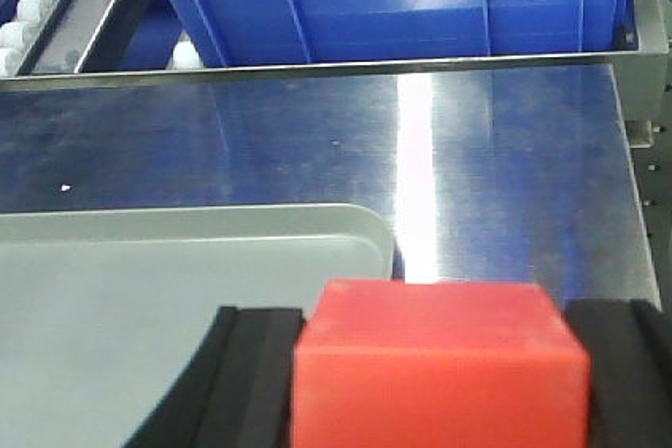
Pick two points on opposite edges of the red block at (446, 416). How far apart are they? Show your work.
Actual size: about 3.4 cm
Endpoints: (291, 416), (588, 416)
Size in the image = 588 - 291 = 297 px
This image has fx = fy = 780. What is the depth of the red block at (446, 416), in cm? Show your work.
Distance = focal length * actual size / size in the image = 780 * 3.4 / 297 = 8.9 cm
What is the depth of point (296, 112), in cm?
53.6
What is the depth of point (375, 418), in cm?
8.9
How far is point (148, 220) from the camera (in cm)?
43.8
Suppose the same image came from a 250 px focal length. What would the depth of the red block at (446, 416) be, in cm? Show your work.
Distance = focal length * actual size / size in the image = 250 * 3.4 / 297 = 2.9 cm
